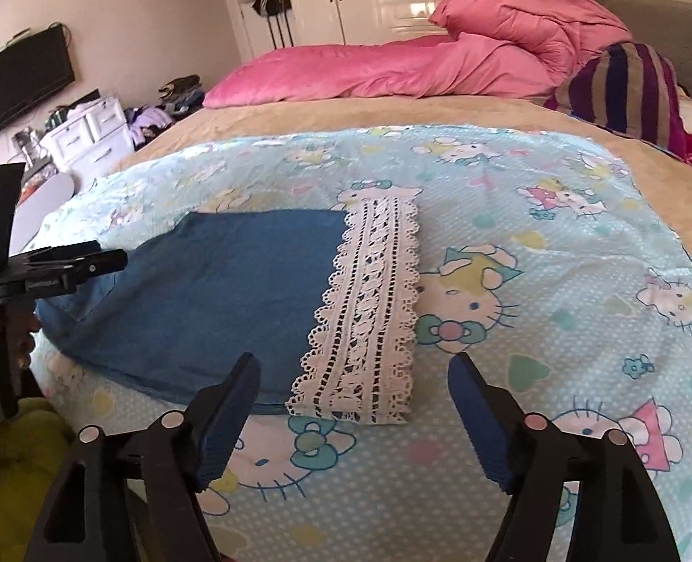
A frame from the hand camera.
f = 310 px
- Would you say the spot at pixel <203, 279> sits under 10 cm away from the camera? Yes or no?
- no
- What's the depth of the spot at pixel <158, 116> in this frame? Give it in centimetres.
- 162.8 cm
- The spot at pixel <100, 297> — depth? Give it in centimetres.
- 29.8 cm
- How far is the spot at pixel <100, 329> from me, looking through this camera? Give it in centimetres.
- 25.8 cm
